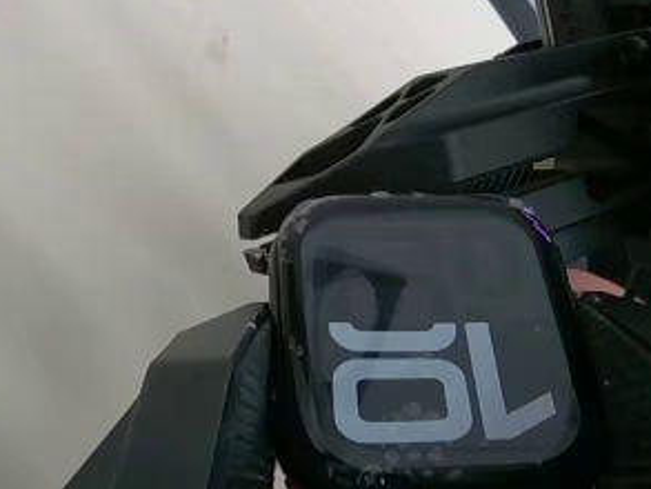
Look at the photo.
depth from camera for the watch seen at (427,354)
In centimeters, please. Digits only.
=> 9.0
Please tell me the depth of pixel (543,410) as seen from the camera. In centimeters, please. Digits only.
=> 8.6
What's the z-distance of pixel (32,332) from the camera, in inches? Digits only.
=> 6.5
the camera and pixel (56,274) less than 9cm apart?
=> No.
